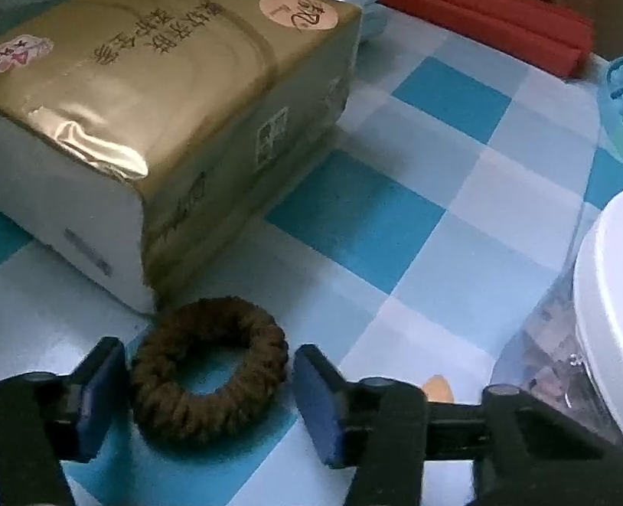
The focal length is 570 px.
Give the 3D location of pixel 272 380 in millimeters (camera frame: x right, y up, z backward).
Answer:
(-10, -35, -152)

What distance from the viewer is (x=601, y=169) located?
0.875ft

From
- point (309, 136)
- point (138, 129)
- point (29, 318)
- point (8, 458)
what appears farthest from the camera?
point (309, 136)

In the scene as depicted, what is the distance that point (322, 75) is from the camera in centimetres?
19.7

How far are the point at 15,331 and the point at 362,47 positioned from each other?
230 millimetres

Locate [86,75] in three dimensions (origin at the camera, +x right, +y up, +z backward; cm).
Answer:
(-6.3, 5.1, -14.8)

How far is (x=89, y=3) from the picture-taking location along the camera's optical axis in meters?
0.176

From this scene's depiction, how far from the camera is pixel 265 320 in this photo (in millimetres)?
161

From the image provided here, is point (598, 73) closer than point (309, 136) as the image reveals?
No

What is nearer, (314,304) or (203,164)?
(203,164)

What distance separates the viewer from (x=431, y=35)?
0.323 meters

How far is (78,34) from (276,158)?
7.9 cm

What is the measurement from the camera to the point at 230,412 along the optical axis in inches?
5.62

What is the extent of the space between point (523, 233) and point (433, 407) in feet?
0.457

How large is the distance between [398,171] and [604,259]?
0.397 feet

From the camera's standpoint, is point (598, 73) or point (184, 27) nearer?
point (184, 27)

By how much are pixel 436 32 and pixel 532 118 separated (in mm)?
86

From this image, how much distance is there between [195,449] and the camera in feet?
0.483

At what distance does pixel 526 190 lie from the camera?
243 millimetres

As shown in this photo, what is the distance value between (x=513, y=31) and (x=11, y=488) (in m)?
0.347

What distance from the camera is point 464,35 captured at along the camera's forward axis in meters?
0.332

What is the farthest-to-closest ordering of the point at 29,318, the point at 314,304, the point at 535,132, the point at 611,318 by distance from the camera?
the point at 535,132
the point at 314,304
the point at 29,318
the point at 611,318

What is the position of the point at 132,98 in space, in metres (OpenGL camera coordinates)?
(-0.048, 0.042, -0.145)
